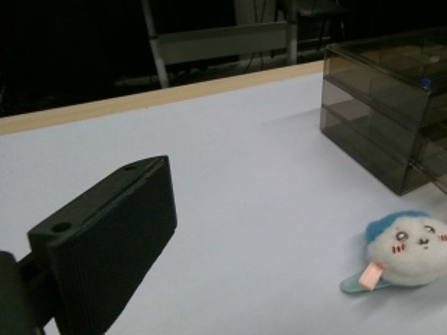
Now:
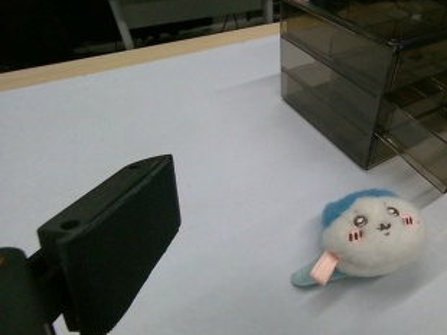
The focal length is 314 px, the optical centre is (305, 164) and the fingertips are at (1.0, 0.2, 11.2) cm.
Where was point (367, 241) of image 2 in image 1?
[409, 254]
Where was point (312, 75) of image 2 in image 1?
[349, 111]
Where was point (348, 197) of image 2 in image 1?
[389, 216]
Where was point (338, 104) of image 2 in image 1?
[375, 137]
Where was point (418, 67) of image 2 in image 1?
[445, 105]
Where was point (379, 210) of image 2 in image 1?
[418, 227]
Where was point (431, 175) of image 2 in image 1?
out of view
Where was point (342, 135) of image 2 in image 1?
[378, 164]
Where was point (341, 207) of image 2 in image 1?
[383, 224]
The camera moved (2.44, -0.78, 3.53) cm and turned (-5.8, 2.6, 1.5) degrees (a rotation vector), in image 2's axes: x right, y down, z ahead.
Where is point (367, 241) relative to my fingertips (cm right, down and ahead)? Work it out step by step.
Same point in image 1: (409, 254)
Lens distortion: small
Without the rotation = (409, 254) rotated by (5.8, -2.6, -1.5) degrees = (393, 217)
Parallax in x = 393 - 367 = 26 px
Pixels from centre = 393 - 305 = 88 px
Depth = (focal length * move right - pixels from centre * move ahead) / parallax = (314 * 2.44 - 88 * 3.53) / 26 = (766.16 - 310.64) / 26 = 455.52 / 26 = 17.5 cm
Right of the camera = (x - centre x) * depth / focal length = (367 - 305) * 17.5 / 314 = 3.5 cm
Down from the camera = (y - centre y) * depth / focal length = (241 - 164) * 17.5 / 314 = 4.3 cm
From the fingertips = (right, down, depth) - fingertips = (3.5, 4.3, 17.5) - (1.0, 0.2, 11.2) = (2.5, 4.1, 6.3) cm
Is that point where the fingertips would close? no
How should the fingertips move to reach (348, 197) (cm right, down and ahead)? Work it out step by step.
Same point in image 1: (389, 216)
Lens distortion: small
Without the rotation = (389, 216) rotated by (5.8, -2.6, -1.5) degrees = (374, 181)
Parallax in x = 374 - 348 = 26 px
Pixels from centre = 374 - 305 = 69 px
Depth = (focal length * move right - pixels from centre * move ahead) / parallax = (314 * 2.44 - 69 * 3.53) / 26 = (766.16 - 243.57) / 26 = 522.59 / 26 = 20.1 cm
Right of the camera = (x - centre x) * depth / focal length = (348 - 305) * 20.1 / 314 = 2.8 cm
Down from the camera = (y - centre y) * depth / focal length = (197 - 164) * 20.1 / 314 = 2.1 cm
From the fingertips = (right, down, depth) - fingertips = (2.8, 2.1, 20.1) - (1.0, 0.2, 11.2) = (1.8, 1.9, 8.9) cm
Is that point where the fingertips would close? no
